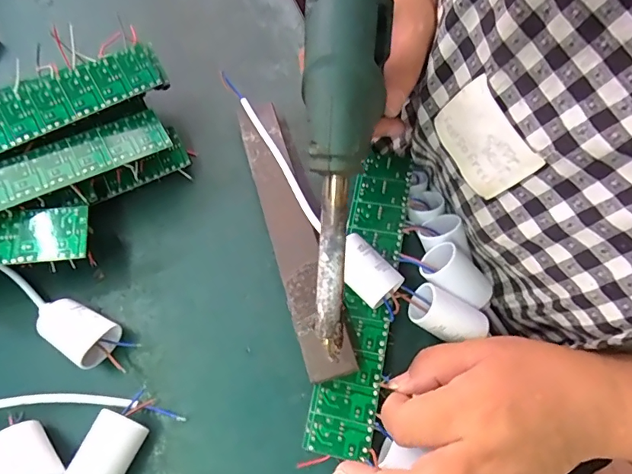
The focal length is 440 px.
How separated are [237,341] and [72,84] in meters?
0.211

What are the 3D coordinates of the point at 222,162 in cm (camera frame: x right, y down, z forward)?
(-7.2, -5.7, 34.2)

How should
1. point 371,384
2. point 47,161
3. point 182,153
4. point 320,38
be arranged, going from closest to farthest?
1. point 320,38
2. point 371,384
3. point 47,161
4. point 182,153

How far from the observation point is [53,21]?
1.325 ft

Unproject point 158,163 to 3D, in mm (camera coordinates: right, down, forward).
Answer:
(-117, -55, 329)

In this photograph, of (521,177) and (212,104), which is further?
(212,104)

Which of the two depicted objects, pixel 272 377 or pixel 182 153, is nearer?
pixel 272 377

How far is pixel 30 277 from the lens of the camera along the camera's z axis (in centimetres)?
31.4

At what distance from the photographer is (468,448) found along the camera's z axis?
21.1 cm

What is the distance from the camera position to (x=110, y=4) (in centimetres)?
42.5

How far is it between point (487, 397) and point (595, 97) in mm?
149

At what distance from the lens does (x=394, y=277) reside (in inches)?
10.62

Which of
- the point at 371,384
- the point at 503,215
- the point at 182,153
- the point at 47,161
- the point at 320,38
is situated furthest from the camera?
the point at 182,153

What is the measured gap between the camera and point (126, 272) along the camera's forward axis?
31.8 cm

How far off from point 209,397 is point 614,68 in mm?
281

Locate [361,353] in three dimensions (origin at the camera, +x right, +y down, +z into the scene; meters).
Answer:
(0.028, 0.073, 0.278)

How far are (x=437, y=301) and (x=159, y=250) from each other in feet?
0.644

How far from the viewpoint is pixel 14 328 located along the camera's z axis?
0.305 metres

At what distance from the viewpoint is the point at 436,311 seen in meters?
0.264

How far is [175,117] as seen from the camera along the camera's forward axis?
354 millimetres

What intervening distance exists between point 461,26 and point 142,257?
0.253 metres

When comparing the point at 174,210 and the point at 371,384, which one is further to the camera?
the point at 174,210

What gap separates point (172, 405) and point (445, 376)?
0.170 metres
